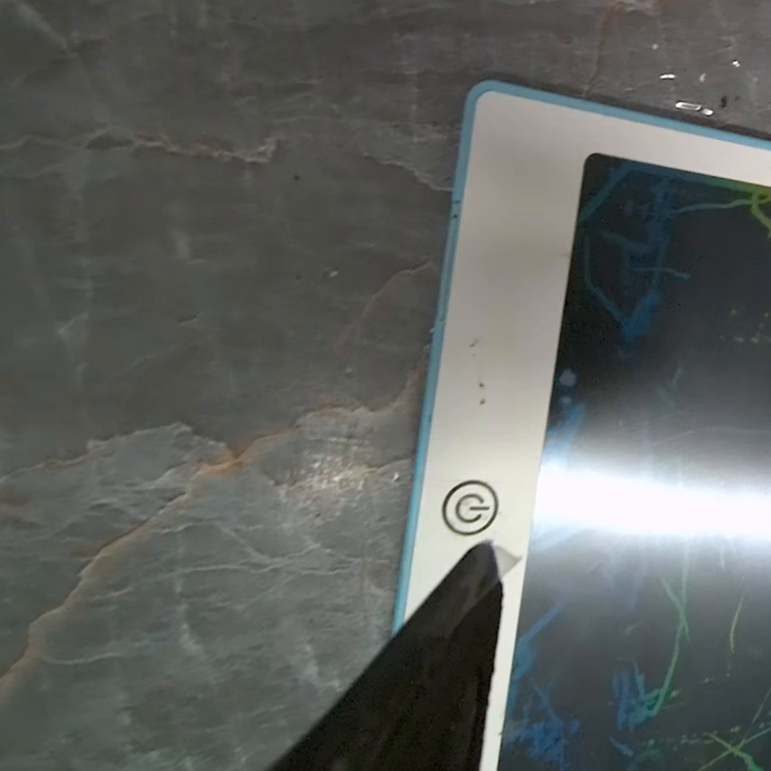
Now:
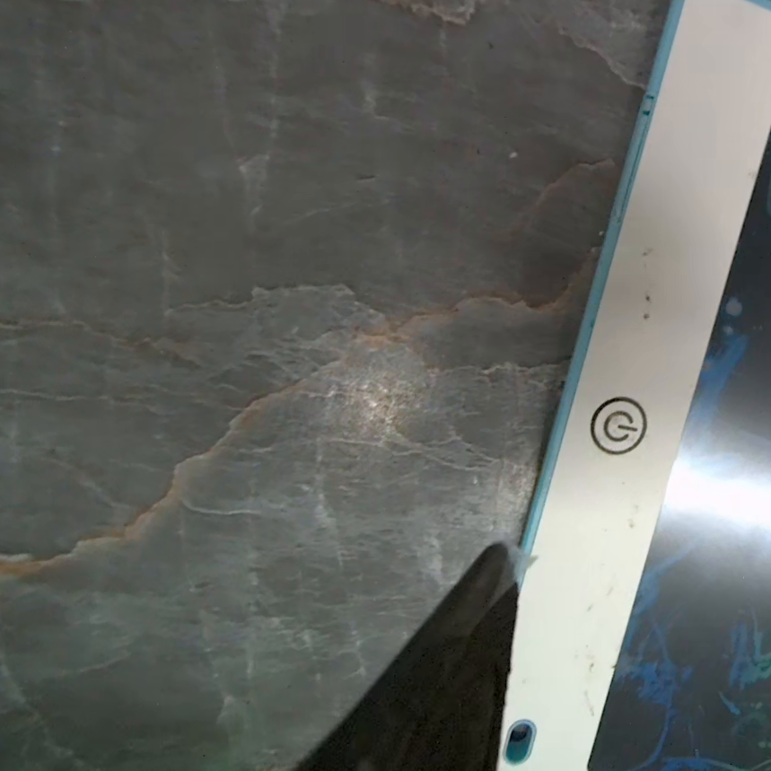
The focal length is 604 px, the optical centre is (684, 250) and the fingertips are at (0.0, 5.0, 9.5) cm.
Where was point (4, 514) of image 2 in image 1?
out of view
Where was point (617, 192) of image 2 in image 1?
[439, 292]
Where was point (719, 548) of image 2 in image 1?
[588, 603]
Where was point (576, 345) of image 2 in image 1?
[419, 439]
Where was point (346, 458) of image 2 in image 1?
[205, 585]
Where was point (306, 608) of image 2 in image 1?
[184, 736]
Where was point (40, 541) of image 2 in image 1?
out of view
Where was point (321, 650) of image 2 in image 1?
out of view
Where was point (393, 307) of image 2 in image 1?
[233, 434]
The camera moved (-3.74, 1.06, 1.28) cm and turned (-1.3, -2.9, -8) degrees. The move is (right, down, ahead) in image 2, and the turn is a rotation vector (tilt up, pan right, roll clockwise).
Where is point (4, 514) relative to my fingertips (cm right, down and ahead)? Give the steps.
In image 1: out of view, so can't triangulate
Estimated depth ≈ 12.0 cm
Right of the camera ≈ -13.6 cm
Down from the camera ≈ 5.0 cm
From the fingertips = (right, down, depth) - fingertips = (-13.6, 5.0, 12.0) - (0.0, 5.0, 9.5) = (-13.6, 0.0, 2.5) cm
Between the fingers? no
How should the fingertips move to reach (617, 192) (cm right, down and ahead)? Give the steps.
In image 1: (439, 292)
Lens distortion: small
With the camera's turn undone = (439, 292) rotated by (1.3, 2.9, 8) degrees = (472, 246)
Disparity in x = 472 - 617 = -145 px
Pixels from centre = 472 - 684 = -212 px
Depth = (focal length * move right - pixels from centre * move ahead) / disparity = (604 * (-3.74) - (-212) * 1.28) / (-145) = (-2258.96 - (-271.36)) / (-145) = -1987.6 / (-145) = 13.7 cm
Right of the camera = (x - centre x) * depth / focal length = (617 - 684) * 13.7 / 604 = -1.5 cm
Down from the camera = (y - centre y) * depth / focal length = (192 - 250) * 13.7 / 604 = -1.3 cm
From the fingertips = (right, down, depth) - fingertips = (-1.5, -1.3, 13.7) - (0.0, 5.0, 9.5) = (-1.5, -6.3, 4.2) cm
Between the fingers? no
